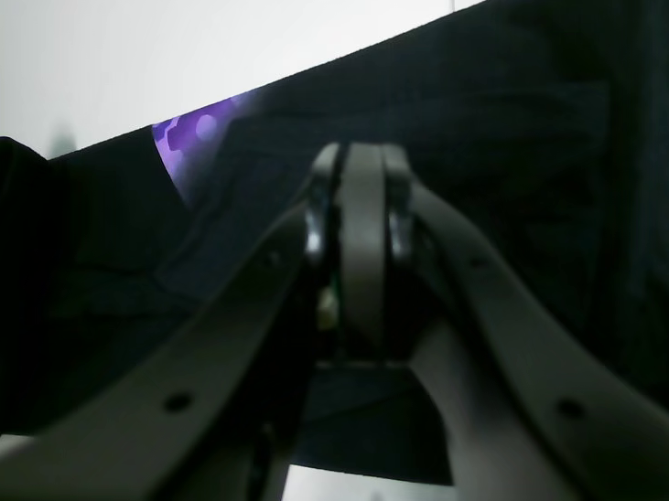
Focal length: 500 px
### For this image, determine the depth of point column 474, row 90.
17.4 cm

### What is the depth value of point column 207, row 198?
24.3 cm

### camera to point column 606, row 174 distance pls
15.2 cm

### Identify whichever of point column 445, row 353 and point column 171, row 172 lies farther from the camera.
Point column 171, row 172

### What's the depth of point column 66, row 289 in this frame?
31.3 cm

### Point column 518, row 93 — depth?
16.6 cm

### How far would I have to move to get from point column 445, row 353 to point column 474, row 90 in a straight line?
12.3 cm

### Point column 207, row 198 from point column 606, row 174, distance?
17.2 cm

